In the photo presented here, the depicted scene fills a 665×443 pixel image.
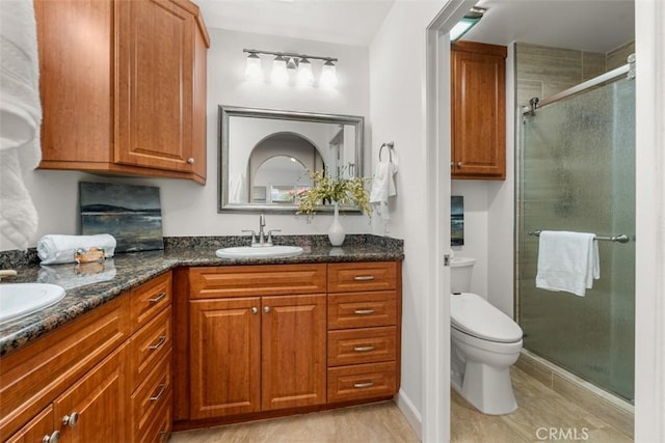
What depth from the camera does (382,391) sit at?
1.73 meters

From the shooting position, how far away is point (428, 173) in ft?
4.82

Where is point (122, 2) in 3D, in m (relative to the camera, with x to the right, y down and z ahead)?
(-0.98, -1.02, 1.43)

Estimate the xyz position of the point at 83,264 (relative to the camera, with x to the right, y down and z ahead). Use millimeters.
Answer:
(-1147, 196, 1409)

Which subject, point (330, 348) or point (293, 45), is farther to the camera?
point (293, 45)

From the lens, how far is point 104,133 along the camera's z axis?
1395 millimetres

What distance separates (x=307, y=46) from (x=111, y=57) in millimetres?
1310

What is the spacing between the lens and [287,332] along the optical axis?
5.33 feet

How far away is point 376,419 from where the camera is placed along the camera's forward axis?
5.45 feet

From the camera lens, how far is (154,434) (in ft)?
4.19

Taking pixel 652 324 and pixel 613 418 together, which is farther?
pixel 613 418

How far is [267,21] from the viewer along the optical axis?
204cm

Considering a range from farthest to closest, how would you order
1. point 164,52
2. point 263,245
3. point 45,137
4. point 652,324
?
1. point 263,245
2. point 164,52
3. point 45,137
4. point 652,324

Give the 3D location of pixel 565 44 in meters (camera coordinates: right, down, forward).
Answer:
(1.70, -1.29, 2.22)

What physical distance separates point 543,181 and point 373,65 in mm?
1475

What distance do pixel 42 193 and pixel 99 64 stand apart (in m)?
0.67

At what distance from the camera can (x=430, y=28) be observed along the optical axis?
4.79 ft

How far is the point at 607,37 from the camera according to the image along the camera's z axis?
212 centimetres

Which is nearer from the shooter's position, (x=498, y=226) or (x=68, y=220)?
(x=68, y=220)

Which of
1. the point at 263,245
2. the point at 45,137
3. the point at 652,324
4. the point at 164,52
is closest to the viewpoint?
the point at 652,324

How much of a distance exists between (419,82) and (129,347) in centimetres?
168

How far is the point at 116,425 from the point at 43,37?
1.59 meters

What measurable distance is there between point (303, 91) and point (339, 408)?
6.88 ft
